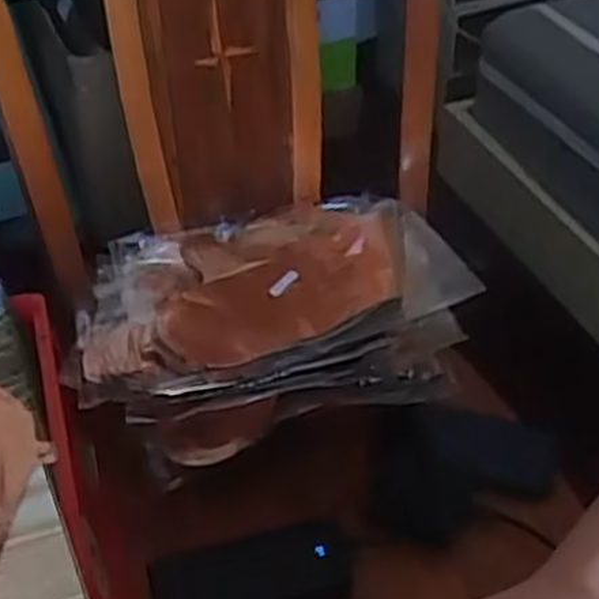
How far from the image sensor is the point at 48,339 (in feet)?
2.602

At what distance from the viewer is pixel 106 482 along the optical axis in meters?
0.751

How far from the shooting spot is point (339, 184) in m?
2.564

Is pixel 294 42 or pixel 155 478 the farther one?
pixel 294 42

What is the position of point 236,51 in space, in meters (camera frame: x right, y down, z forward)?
(-0.063, -0.237, 0.938)

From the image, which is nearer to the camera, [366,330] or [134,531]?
[134,531]

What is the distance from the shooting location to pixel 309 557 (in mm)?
737

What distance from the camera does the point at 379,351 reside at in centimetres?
79.4

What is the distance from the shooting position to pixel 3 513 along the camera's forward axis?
15.14 inches

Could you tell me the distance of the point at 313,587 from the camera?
0.715 meters

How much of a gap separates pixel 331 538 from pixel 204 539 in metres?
0.111

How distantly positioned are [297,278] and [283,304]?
38mm

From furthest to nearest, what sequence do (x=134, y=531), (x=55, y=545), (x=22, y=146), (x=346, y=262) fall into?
(x=346, y=262) > (x=22, y=146) > (x=134, y=531) > (x=55, y=545)

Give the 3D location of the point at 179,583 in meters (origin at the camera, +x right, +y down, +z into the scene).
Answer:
(-0.096, 0.226, 0.703)

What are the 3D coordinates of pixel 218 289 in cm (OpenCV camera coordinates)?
(-7.7, -0.7, 87.3)

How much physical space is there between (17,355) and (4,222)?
1219mm

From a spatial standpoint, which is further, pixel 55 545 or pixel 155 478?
pixel 155 478

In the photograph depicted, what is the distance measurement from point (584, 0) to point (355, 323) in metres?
1.248

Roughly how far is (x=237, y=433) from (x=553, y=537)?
0.284 metres

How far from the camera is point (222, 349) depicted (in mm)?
814

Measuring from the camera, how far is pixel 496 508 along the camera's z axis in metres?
0.798

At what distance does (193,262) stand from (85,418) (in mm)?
211

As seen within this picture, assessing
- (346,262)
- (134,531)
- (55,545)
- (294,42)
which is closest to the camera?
(55,545)
